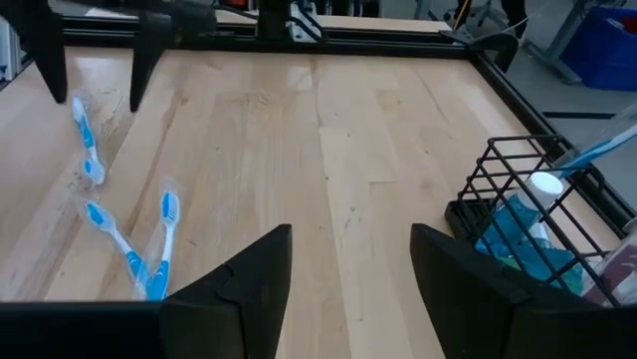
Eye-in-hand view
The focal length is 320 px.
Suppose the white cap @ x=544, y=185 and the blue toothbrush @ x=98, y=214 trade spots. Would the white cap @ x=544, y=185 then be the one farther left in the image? yes
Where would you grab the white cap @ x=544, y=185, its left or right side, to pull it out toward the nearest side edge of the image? right
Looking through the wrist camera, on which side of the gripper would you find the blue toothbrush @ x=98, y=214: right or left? left
